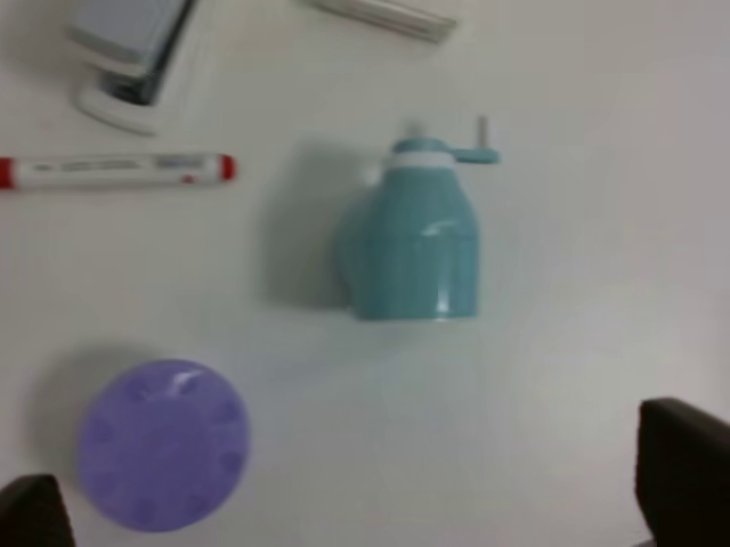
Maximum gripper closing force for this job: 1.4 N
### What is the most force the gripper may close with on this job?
The gripper may close with at most 1.4 N.

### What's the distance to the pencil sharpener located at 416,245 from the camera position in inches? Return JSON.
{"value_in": 13}

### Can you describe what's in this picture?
Several items lie on a white surface, including a teal object with a crank handle, a round purple object, a white and red marker and part of a stapler, with dark gripper fingers at the lower edges.

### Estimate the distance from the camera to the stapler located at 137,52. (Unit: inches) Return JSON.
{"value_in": 12}

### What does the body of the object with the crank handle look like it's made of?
Shiny, hard plastic

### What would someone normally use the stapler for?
It is used to fasten sheets of paper together with staples.

